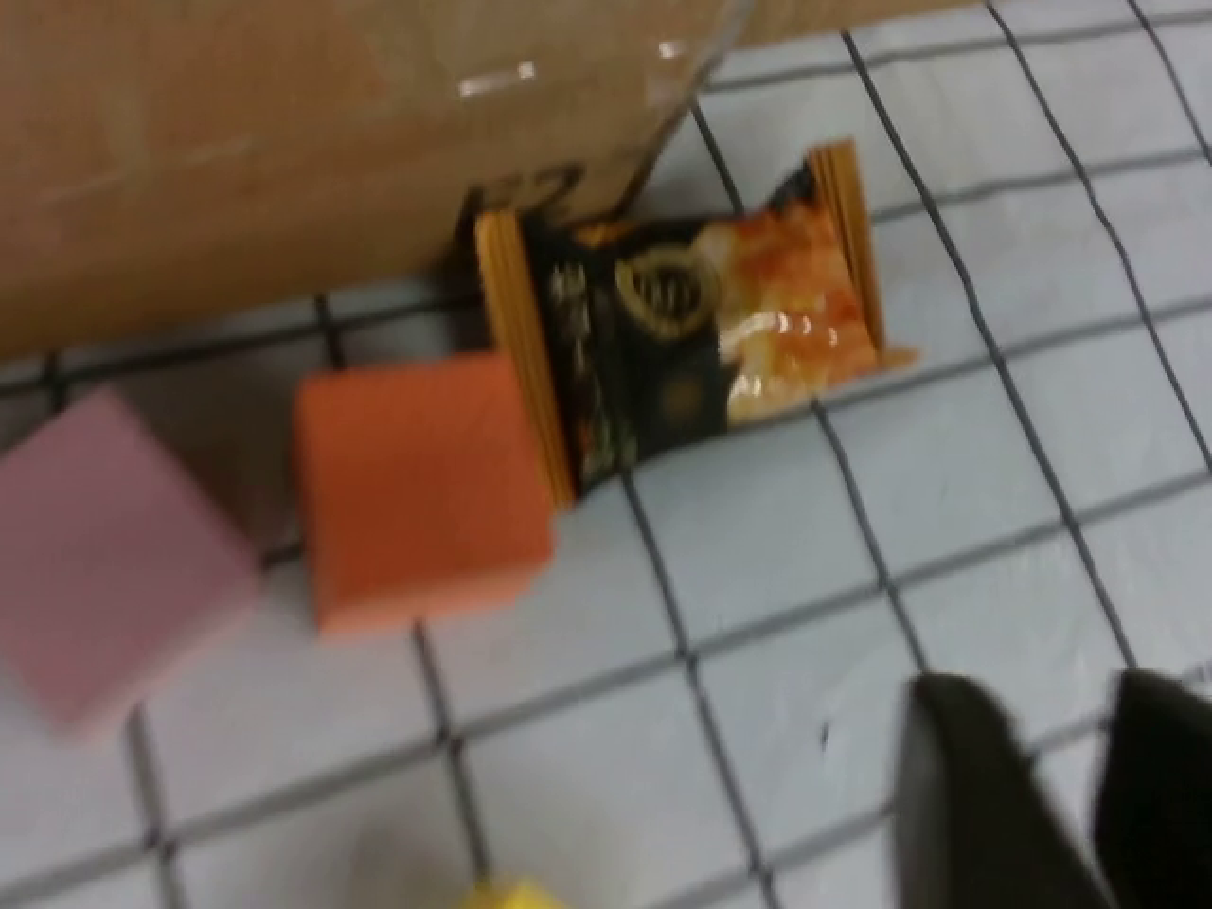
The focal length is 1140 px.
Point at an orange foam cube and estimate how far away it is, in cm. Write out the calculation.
Position in the image: (421, 485)
Edges: (406, 364), (442, 615)
Size in the image = sqrt((442 - 406)**2 + (615 - 364)**2) = 254 px
True size ~ 4.7 cm
Distance from the camera = focal length * true size / size in the image = 1140 * 4.7 / 254 = 21.1 cm
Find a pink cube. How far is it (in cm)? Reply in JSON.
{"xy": [105, 557], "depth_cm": 17.9}
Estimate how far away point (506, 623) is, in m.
0.221
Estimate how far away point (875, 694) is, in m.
0.238
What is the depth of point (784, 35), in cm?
28.4
